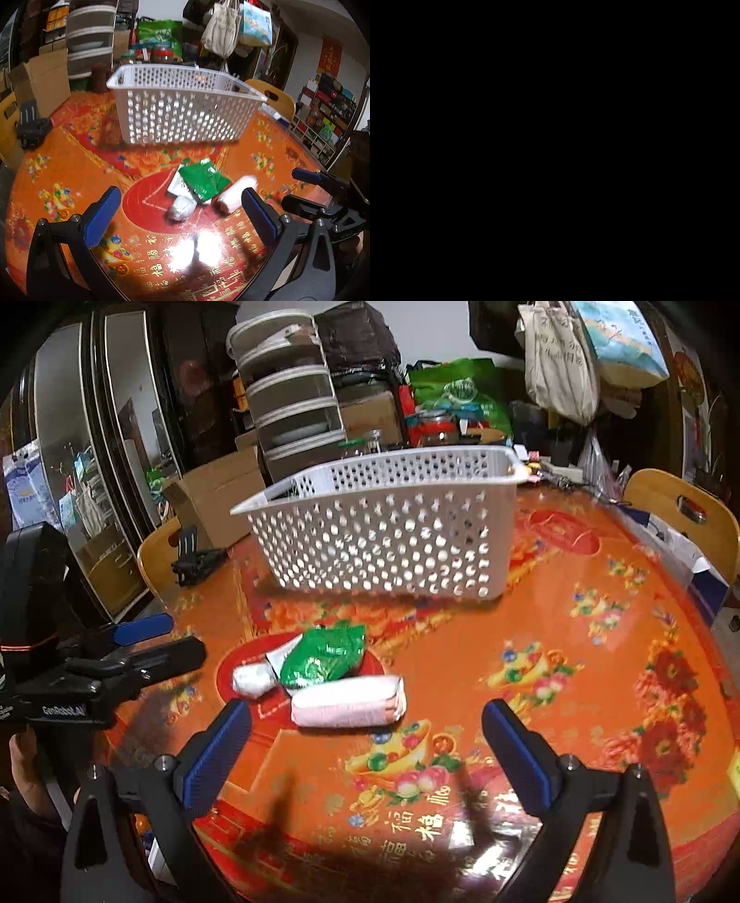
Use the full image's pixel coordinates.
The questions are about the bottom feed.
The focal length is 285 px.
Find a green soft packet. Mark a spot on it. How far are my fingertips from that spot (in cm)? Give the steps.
Where the fingertips would meet: at (369, 698), depth: about 12.9 cm
Green soft packet: at (326, 658), depth: about 23.5 cm
Ahead = object depth - fingertip depth = 23.5 - 12.9 = 10.6 cm
Right of the fingertips: about -3.5 cm
Down from the fingertips: about -0.4 cm
Total distance = sqrt(ahead^2 + right^2 + down^2) = sqrt(10.6^2 + (-3.5)^2 + (-0.4)^2) = 11.2 cm
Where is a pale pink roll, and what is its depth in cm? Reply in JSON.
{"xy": [349, 701], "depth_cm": 17.9}
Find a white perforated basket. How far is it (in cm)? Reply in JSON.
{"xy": [393, 533], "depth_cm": 23.0}
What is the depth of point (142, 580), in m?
0.903
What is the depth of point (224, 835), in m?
0.139
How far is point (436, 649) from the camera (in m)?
0.235
